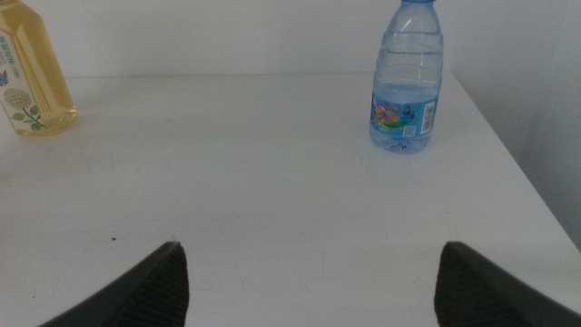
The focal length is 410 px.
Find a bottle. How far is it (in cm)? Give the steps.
Location: (408, 69)
Opposite edges: (375, 72), (440, 78)
Size in pixels = √((440 − 375)² + (78 − 72)²) = 65 px
Actual size ≈ 6.2 cm
Distance from the camera = focal length × actual size ÷ size in pixels = 410 × 6.2 ÷ 65 = 39.1 cm
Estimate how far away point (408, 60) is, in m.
0.38
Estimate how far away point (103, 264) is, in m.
0.32
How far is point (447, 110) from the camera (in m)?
0.52
